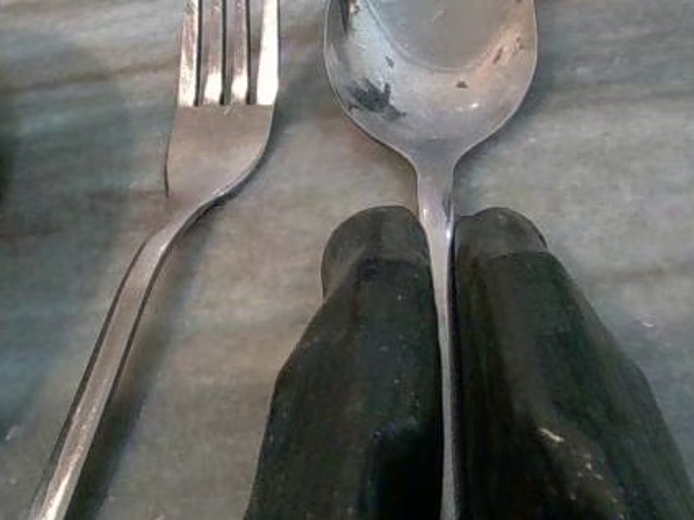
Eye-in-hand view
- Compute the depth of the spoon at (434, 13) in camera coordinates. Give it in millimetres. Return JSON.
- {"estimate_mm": 124}
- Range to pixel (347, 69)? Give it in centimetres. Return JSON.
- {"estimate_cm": 12.5}
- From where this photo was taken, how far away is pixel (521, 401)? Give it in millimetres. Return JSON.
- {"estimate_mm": 66}
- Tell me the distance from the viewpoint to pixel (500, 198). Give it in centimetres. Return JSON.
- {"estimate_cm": 10.8}
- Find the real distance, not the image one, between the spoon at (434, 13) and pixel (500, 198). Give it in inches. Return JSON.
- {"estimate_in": 1.6}
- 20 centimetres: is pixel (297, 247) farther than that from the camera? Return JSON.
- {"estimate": false}
